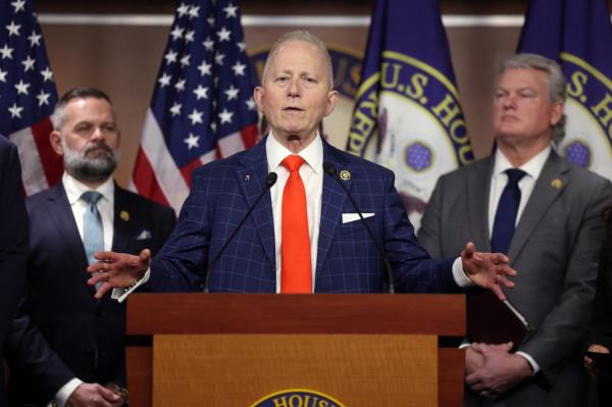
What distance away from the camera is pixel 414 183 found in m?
8.87

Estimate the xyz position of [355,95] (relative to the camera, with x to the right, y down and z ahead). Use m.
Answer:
(0.26, -0.56, 10.02)

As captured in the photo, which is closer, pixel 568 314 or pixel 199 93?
pixel 568 314

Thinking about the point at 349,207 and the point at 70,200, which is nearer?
the point at 349,207

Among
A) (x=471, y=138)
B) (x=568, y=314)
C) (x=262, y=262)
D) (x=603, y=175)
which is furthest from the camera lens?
(x=471, y=138)

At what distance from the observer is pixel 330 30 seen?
1026 cm

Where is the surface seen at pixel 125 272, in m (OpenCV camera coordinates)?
(-0.42, 0.16, 4.48)

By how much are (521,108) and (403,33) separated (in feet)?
3.91

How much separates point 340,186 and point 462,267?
74 centimetres

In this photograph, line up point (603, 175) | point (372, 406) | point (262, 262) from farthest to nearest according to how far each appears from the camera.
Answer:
1. point (603, 175)
2. point (262, 262)
3. point (372, 406)

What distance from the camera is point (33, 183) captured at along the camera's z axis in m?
8.62

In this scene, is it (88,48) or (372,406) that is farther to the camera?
(88,48)

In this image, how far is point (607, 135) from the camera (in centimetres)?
870

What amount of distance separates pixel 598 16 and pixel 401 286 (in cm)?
401

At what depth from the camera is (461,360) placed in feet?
14.0

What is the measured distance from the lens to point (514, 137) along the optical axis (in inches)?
314

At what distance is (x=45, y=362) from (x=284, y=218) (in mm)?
2145

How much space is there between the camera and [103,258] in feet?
14.3

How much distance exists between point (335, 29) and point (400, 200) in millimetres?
4897

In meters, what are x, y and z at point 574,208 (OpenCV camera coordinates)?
(1.05, 0.02, 7.58)

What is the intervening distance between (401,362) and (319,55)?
59.7 inches

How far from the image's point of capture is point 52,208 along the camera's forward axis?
777cm

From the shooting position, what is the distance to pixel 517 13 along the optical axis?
1033cm
